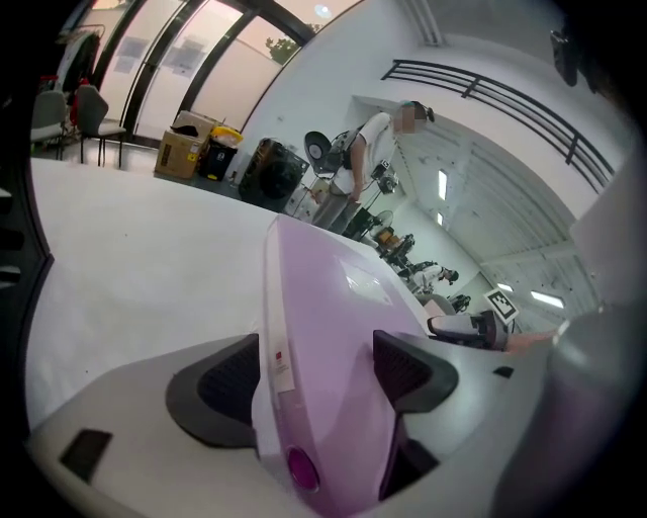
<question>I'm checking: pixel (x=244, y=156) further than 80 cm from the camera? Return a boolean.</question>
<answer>true</answer>
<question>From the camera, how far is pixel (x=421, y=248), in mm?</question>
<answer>~5372 mm</answer>
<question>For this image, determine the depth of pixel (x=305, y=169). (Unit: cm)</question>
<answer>~187 cm</answer>
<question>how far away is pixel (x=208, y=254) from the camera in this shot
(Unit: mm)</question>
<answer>~139 mm</answer>
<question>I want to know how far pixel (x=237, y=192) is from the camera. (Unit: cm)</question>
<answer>~197 cm</answer>
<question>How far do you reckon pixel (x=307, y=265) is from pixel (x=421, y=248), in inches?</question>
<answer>~262 in</answer>
